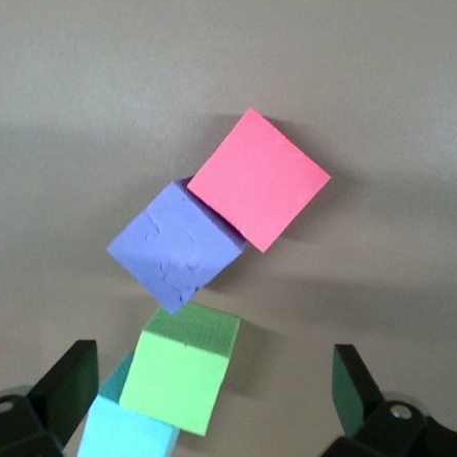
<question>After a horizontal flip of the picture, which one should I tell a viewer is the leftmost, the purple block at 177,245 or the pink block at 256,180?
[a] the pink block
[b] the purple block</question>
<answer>[a] the pink block</answer>
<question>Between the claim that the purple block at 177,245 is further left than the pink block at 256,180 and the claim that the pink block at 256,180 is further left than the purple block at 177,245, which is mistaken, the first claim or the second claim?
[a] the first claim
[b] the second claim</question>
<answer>[b] the second claim</answer>
